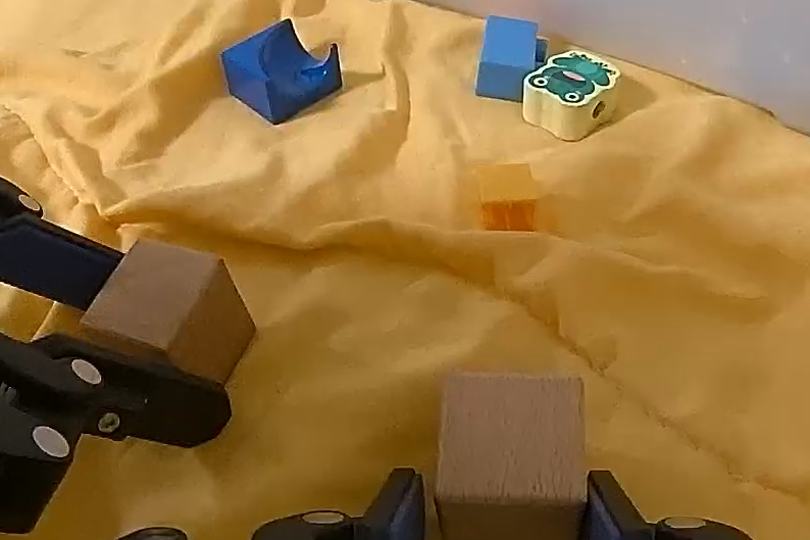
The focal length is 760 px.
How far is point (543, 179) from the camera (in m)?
0.23
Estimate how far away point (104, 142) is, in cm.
23.6
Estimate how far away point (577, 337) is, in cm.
19.2
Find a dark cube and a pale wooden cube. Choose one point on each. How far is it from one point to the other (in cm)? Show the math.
Dark cube: at (169, 310), depth ≈ 16.5 cm
Pale wooden cube: at (508, 461), depth ≈ 13.1 cm
Offset in the image plane ≈ 8.3 cm
Depth offset = 16.5 − 13.1 = 3.4 cm
Distance = √(offset in the image plane² + depth offset²) = √(8.3² + 3.4²) = 9.0 cm
